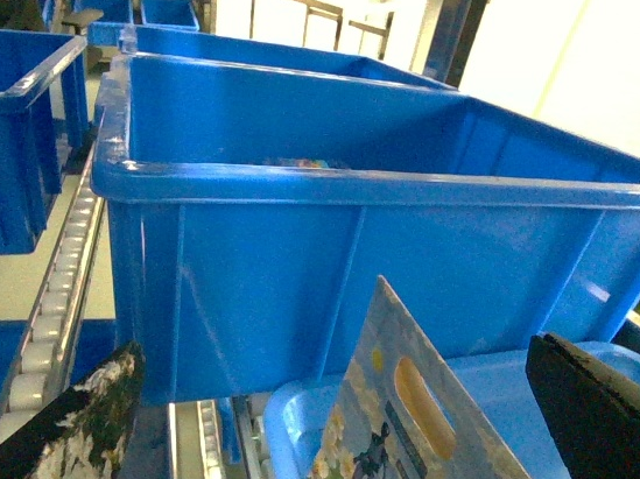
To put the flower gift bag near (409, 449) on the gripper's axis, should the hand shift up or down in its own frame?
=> Down.
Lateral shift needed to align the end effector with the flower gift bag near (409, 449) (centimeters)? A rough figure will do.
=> Right by 4 centimeters.
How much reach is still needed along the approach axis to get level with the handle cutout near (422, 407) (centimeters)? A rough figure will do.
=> 5 centimeters.
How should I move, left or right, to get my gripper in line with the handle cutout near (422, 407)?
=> Right.
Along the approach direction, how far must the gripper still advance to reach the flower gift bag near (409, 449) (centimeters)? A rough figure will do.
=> 5 centimeters.
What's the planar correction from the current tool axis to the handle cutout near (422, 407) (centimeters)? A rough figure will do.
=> Right by 4 centimeters and down by 7 centimeters.
